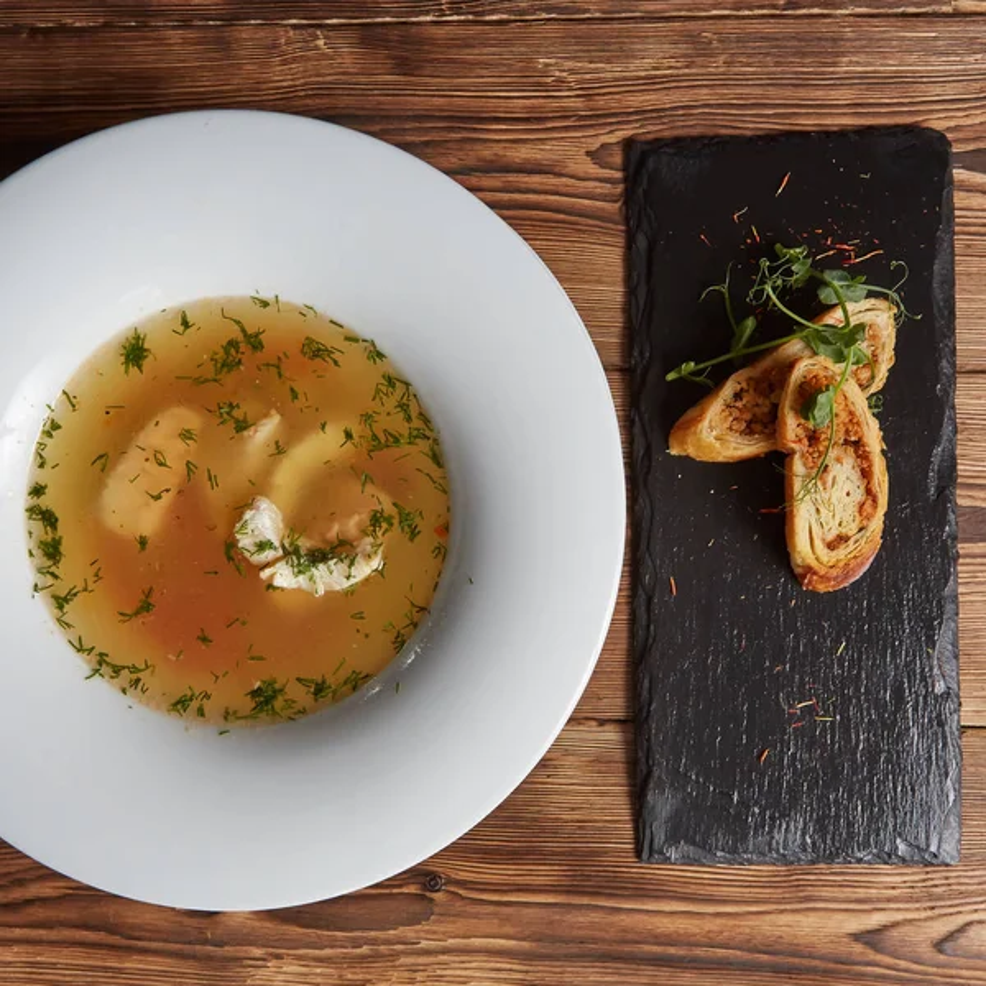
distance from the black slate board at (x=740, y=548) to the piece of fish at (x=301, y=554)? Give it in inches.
Roughly 6.5 in in a straight line.

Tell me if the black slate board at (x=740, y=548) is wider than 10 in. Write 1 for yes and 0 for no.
0

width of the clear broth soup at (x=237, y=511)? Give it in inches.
Somewhere near 6.1 in.

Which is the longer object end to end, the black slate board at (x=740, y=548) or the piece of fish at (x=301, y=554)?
The black slate board comes out bigger.

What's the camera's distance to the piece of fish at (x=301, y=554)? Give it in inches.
Around 21.9 in.

